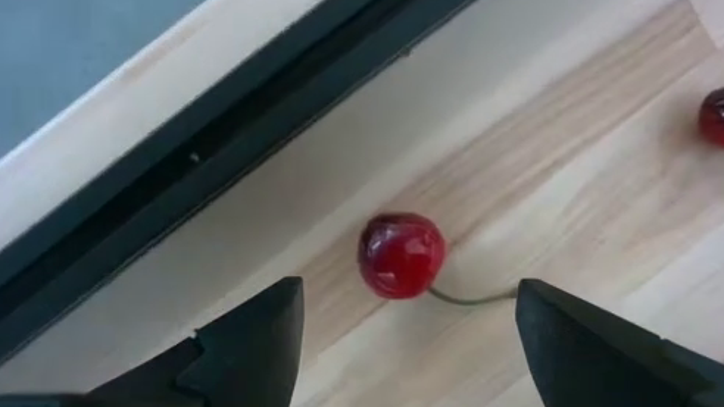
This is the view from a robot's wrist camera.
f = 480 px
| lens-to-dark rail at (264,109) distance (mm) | 116 |
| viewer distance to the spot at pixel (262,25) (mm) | 131 |
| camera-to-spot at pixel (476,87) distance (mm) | 136 |
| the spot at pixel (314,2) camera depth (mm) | 132 |
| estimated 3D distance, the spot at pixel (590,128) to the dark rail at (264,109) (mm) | 93 |
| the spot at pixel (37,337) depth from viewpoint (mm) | 136 |
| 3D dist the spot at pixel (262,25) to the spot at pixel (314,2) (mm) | 16 |
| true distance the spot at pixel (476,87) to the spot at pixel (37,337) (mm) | 145 |
